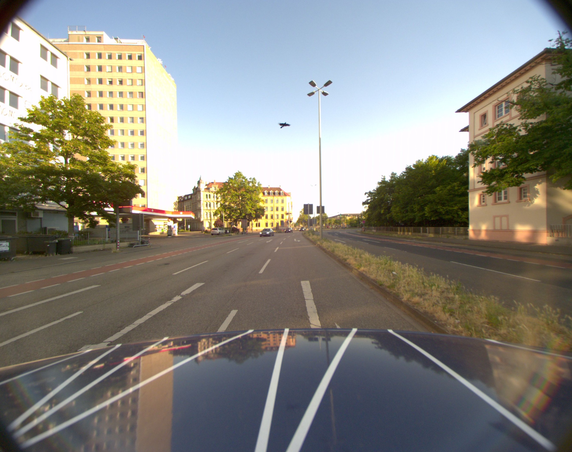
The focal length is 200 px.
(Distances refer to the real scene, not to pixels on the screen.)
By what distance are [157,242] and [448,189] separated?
36.1m

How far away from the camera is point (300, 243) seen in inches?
752

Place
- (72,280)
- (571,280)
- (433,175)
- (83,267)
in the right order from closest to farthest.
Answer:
(571,280) < (72,280) < (83,267) < (433,175)

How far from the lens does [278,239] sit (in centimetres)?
2553

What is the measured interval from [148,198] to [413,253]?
5082 cm

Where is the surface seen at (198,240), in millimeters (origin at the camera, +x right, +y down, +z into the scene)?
(-12626, 1681, 28588)

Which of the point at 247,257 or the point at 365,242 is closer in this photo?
the point at 247,257

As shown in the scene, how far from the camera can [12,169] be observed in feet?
36.8

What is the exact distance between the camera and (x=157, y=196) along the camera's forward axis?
47639 millimetres

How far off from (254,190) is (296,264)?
4694cm

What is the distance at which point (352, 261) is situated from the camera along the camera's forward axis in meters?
7.93

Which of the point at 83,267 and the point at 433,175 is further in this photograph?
the point at 433,175

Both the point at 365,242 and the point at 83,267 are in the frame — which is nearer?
the point at 83,267

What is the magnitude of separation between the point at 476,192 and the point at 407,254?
13.9 metres

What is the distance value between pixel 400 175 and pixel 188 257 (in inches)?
1454

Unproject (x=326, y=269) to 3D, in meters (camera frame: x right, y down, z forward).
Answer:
(1.51, 1.58, 7.73)

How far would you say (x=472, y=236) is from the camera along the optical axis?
62.8 feet

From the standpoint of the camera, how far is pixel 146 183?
44495mm

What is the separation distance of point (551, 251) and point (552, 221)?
3.63 metres

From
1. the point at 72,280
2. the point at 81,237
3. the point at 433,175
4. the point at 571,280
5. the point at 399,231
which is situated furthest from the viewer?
the point at 399,231

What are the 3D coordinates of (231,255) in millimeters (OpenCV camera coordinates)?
(-3419, 1675, 12336)

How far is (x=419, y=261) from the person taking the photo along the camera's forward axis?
29.3 feet

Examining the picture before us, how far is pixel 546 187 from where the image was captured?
13562 mm
